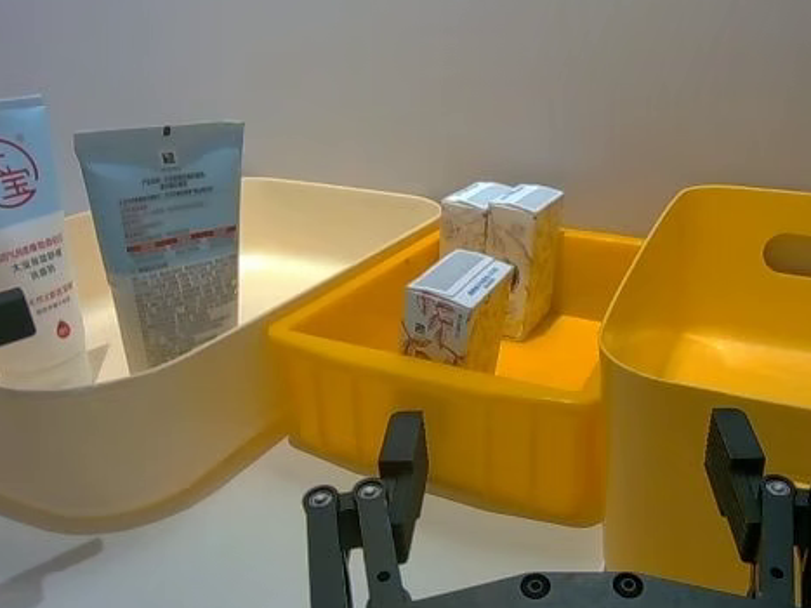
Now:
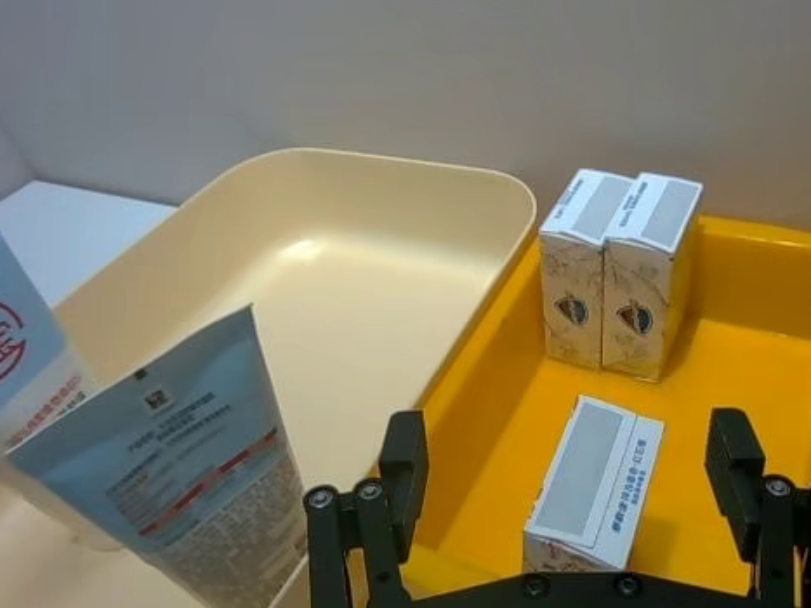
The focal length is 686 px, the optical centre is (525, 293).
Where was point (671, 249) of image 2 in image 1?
[535, 210]
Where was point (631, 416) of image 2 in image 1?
[490, 259]
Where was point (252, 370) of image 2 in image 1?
[233, 172]
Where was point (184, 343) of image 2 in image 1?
[199, 126]
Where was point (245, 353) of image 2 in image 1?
[232, 156]
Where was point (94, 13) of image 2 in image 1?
[116, 61]
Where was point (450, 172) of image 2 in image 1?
[378, 196]
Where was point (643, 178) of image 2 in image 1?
[520, 186]
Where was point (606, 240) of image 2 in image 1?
[490, 205]
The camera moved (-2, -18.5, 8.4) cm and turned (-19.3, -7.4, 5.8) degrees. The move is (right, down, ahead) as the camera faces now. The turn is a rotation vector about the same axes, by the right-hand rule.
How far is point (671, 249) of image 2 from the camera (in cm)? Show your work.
Same point in image 1: (535, 210)
Lens distortion: small
Corrected for the turn = (535, 210) rotated by (19.3, 7.4, -5.8) degrees = (609, -52)
Shift in y = -52 - 249 = -301 px
Pixels from centre = -52 - 293 = -345 px
Depth = (focal length × move down - pixels from centre × move ahead) / shift = (686 × (-18.5) - (-345) × 8.4) / (-301) = (-12691 - (-2898)) / (-301) = -9793 / (-301) = 32.5 cm
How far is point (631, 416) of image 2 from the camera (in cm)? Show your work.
Same point in image 1: (490, 259)
Lens distortion: small
Corrected for the turn = (490, 259) rotated by (19.3, 7.4, -5.8) degrees = (564, 13)
Shift in y = 13 - 416 = -403 px
Pixels from centre = 13 - 293 = -280 px
Depth = (focal length × move down - pixels from centre × move ahead) / shift = (686 × (-18.5) - (-280) × 8.4) / (-403) = (-12691 - (-2352)) / (-403) = -10339 / (-403) = 25.7 cm
